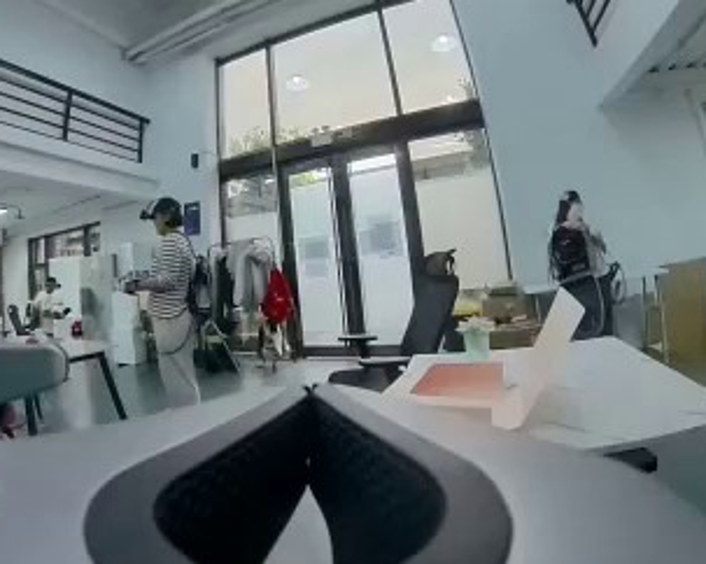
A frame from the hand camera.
Input: From where the camera sits, does the spot at pixel (387,271) lie nearer than the spot at pixel (555,318)? Return a boolean.
Output: false
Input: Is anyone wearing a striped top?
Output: Yes, the person standing on the left.
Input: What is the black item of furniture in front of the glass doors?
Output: An office chair.
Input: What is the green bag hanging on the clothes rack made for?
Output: The bag-like item hanging there is red, not green; its purpose isn't clear.
Input: Nearer to camera: the table at (618,402), or the spot at pixel (64,245)? Tell me briefly.
Output: The nearer one is the table at (618,402).
